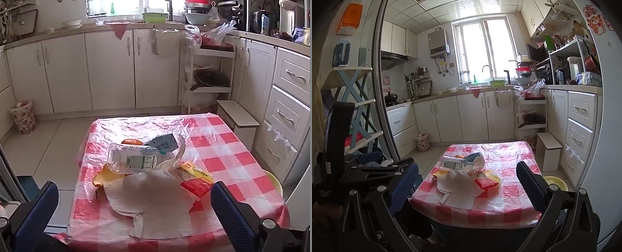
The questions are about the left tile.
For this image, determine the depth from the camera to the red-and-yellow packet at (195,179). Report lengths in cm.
Roughly 40.0 cm.
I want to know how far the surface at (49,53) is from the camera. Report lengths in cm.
124.3 cm from the camera.
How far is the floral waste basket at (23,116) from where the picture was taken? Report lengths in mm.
Maybe 1260 mm.
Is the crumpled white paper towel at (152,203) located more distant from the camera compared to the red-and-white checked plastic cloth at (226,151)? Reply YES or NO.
NO
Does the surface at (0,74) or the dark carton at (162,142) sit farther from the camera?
The surface at (0,74) is more distant.
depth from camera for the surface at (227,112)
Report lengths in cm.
It's roughly 118.1 cm from the lens.
